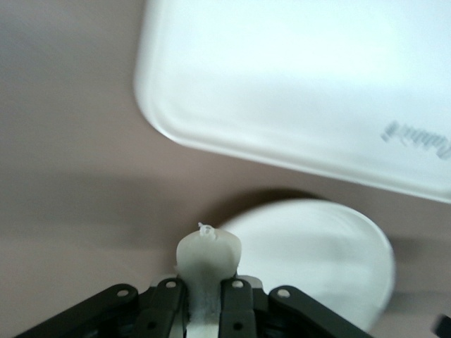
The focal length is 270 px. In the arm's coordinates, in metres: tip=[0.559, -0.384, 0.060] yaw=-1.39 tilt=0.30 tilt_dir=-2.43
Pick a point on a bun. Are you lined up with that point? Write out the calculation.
Bun: pixel (209, 255)
Spot straight below the gripper: (210, 275)
Offset right in the picture: about -0.002 m
Offset up in the picture: about 0.037 m
Picture right, in the arm's axes = (cos(yaw), sin(yaw)) = (cos(-1.39), sin(-1.39)) = (0.180, -0.984)
Picture up, in the arm's axes = (-sin(yaw), cos(yaw)) = (0.984, 0.180)
Move = offset right * picture right + offset up * picture up = -0.002 * (0.180, -0.984) + 0.037 * (0.984, 0.180) = (0.036, 0.009) m
Goal = tip + move = (0.559, -0.384) + (0.036, 0.009) = (0.595, -0.375) m
Distance to move = sqrt(0.036^2 + 0.009^2) = 0.037 m
Lined up (within 0.02 m)? 0.037 >= 0.02, so no
